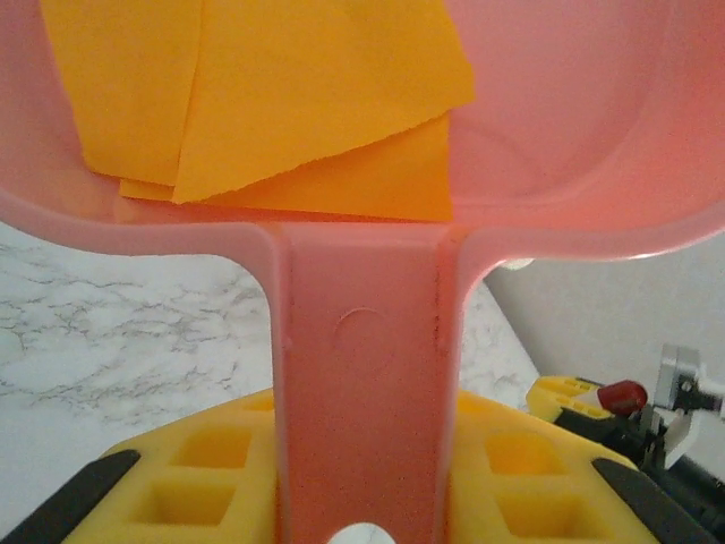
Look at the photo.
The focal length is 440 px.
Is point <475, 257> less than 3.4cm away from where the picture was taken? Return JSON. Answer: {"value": false}
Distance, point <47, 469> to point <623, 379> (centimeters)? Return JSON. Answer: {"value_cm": 80.5}
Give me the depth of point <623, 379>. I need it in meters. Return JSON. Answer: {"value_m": 0.752}
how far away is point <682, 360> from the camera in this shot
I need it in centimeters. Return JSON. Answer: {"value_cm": 32.2}
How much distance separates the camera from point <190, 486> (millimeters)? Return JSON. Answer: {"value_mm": 62}
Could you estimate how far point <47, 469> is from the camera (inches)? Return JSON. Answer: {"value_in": 11.6}
